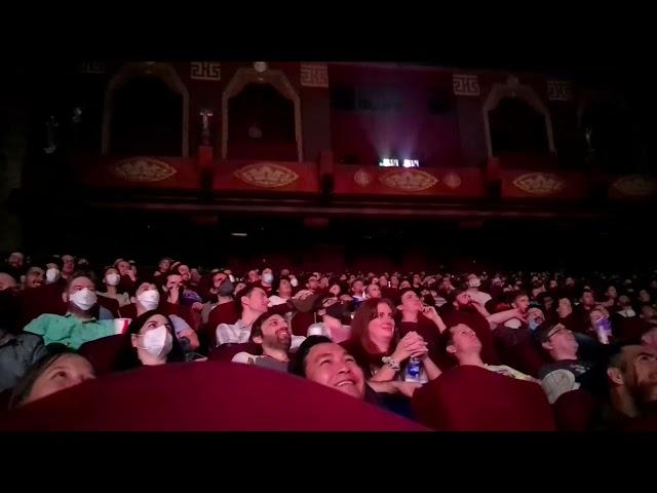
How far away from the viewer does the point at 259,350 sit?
193 centimetres

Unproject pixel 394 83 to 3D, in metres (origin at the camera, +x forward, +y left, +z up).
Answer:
(8.98, -1.28, 3.14)

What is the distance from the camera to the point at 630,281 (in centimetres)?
557

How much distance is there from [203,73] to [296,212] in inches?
132

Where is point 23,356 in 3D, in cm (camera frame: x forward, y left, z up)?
(170, 112, -40)

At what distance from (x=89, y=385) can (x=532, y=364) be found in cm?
213

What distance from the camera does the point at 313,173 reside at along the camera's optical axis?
6.88 m

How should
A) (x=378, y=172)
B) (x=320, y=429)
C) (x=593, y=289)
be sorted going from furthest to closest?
(x=378, y=172), (x=593, y=289), (x=320, y=429)

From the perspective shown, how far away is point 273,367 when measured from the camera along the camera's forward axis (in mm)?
1767

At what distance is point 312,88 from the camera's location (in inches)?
332

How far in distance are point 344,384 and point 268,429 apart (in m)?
0.80

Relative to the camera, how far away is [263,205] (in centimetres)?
665

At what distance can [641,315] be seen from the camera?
3.68 meters

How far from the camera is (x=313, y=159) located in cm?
823

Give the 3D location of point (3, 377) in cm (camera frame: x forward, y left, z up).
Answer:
(164, 115, -46)

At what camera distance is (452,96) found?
894 centimetres

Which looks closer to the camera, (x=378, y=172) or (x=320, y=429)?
(x=320, y=429)

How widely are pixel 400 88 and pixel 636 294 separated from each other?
5951 mm

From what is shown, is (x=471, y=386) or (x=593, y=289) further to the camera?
(x=593, y=289)

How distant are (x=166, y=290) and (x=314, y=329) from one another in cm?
138

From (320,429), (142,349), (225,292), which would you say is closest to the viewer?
(320,429)

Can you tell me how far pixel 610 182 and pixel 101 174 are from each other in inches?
297

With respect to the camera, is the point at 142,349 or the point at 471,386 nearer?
the point at 471,386
